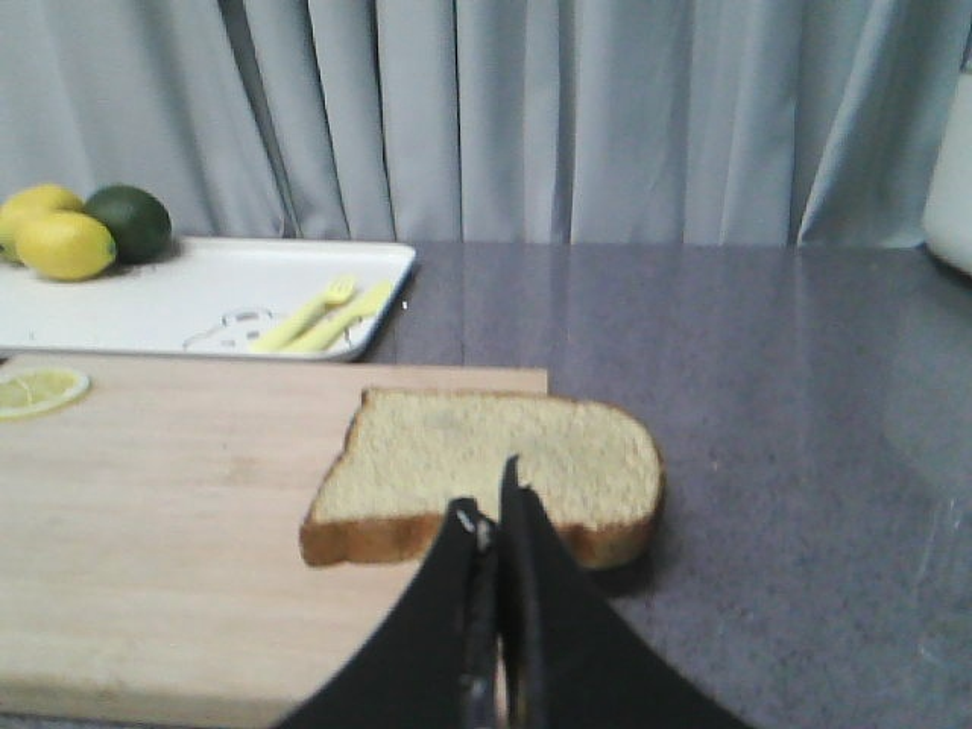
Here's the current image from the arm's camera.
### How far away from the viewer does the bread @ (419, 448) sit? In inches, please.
13.1

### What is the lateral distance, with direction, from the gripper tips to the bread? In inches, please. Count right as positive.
-1.2

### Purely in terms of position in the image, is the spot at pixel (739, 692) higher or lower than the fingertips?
lower

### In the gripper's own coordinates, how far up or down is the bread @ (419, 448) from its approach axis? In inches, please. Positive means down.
3.5

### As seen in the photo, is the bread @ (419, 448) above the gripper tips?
yes

